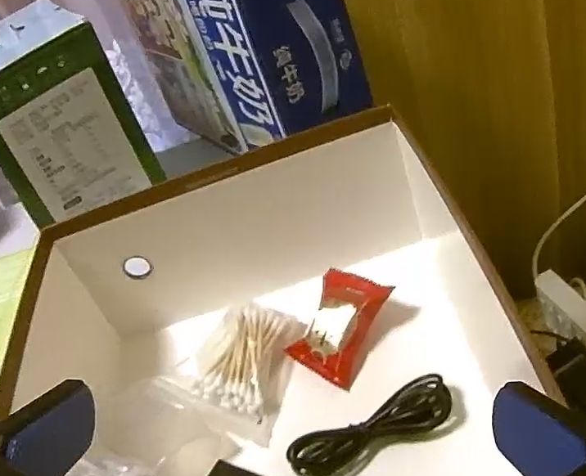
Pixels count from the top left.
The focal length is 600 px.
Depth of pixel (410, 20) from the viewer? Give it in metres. 0.615 metres
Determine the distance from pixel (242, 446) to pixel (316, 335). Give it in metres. 0.081 metres
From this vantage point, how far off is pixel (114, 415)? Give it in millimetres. 392 millimetres
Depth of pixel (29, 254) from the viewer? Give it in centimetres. 60.8 centimetres
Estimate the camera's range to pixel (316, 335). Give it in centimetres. 37.3 centimetres
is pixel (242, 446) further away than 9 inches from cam yes
